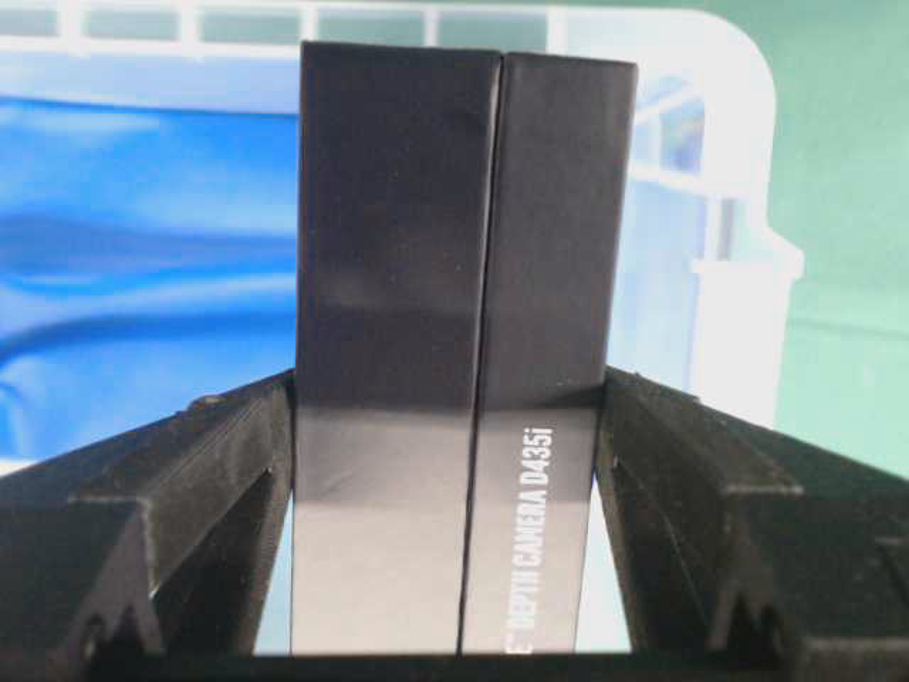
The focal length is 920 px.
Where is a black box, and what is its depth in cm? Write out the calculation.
Location: (565, 110)
Opposite edges: (482, 351), (603, 363)
Size in pixels = sqrt((603 - 482)^2 + (363 - 351)^2) = 122 px
True size: about 1.9 cm
Distance = focal length * true size / size in pixels = 920 * 1.9 / 122 = 14.3 cm
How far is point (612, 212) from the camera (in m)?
0.14
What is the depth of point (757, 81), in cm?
22.0
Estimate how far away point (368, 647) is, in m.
0.16
